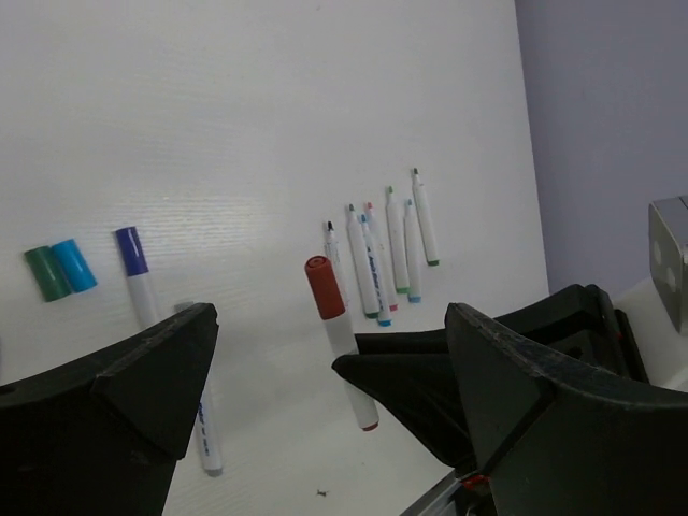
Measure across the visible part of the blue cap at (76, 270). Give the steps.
True size ~ 2.9 cm
Endpoints: (61, 242), (87, 289)
Size in the image = sqrt((87 - 61)**2 + (289 - 242)**2) = 54 px
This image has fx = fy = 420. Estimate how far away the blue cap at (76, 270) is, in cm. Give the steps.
Depth = focal length * true size / size in the image = 420 * 2.9 / 54 = 22.6 cm
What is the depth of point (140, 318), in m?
0.265
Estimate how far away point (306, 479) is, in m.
0.346
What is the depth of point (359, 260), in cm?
39.7
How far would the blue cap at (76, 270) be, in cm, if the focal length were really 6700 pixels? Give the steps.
Depth = focal length * true size / size in the image = 6700 * 2.9 / 54 = 359.8 cm
